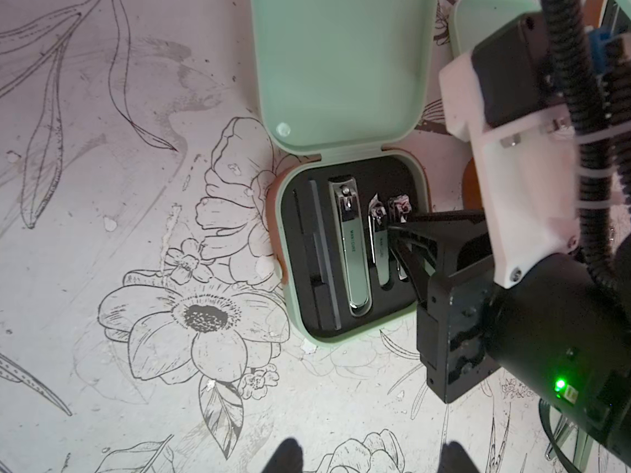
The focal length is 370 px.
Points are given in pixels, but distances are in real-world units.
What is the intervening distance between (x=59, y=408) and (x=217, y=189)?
0.128 metres

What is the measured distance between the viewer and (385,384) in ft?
0.883

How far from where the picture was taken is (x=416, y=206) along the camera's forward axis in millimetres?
254

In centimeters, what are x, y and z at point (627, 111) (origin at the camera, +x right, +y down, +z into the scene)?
(9.7, -3.7, 10.3)

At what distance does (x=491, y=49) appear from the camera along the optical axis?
132mm

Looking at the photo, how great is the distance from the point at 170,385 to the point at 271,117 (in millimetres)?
148

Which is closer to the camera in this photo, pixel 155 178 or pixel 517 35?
pixel 517 35

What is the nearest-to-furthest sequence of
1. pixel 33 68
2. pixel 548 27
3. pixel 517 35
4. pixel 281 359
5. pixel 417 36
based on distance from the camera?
pixel 548 27, pixel 517 35, pixel 33 68, pixel 417 36, pixel 281 359

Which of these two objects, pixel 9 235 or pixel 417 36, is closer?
pixel 9 235

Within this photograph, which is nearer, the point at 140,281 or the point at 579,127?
the point at 579,127

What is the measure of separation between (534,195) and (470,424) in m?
0.237

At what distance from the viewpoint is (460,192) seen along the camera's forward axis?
28.3 cm

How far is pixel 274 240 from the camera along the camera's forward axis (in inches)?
8.87

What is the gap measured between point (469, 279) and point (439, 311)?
0.018 m

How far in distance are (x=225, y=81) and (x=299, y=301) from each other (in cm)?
12.3

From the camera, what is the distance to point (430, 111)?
0.882ft

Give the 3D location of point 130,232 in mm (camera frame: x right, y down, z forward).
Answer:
(-93, -1, 209)

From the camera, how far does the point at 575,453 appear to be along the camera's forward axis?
360 millimetres

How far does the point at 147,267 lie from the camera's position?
0.213 metres

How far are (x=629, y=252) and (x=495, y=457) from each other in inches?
11.66

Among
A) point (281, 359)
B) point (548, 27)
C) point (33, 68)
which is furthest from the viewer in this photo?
point (281, 359)

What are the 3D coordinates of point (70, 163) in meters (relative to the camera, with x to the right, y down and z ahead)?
(-0.114, -0.032, 0.200)

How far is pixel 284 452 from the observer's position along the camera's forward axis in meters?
0.089
